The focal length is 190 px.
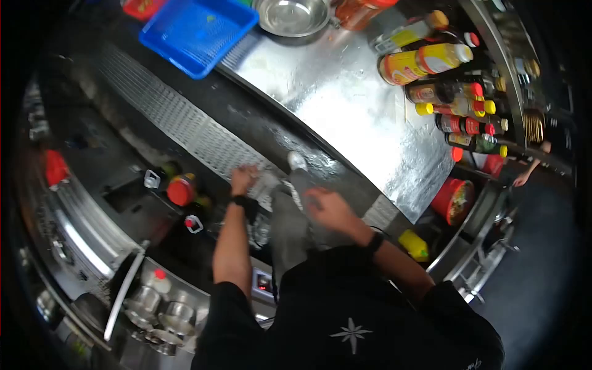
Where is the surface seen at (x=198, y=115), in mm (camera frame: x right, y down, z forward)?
(-660, -460, 1051)

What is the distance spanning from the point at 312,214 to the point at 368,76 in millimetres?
379

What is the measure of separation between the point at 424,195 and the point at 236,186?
0.605m

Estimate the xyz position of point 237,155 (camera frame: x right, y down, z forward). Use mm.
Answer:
(-409, -204, 1198)

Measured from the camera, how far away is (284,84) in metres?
0.386

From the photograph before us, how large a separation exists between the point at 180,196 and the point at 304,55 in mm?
963

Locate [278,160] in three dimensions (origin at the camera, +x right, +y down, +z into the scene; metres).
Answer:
(-0.135, -0.162, 1.219)

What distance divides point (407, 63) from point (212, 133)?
114.2cm

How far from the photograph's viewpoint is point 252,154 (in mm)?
1209

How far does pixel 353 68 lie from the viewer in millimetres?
398

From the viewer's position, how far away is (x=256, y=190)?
1.342m

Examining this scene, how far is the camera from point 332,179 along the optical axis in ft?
4.268

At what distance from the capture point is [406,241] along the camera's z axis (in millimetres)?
1559

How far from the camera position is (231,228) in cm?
39.1

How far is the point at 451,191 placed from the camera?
1.171 m

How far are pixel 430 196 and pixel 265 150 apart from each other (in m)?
0.975

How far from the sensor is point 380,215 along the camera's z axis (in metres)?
1.534
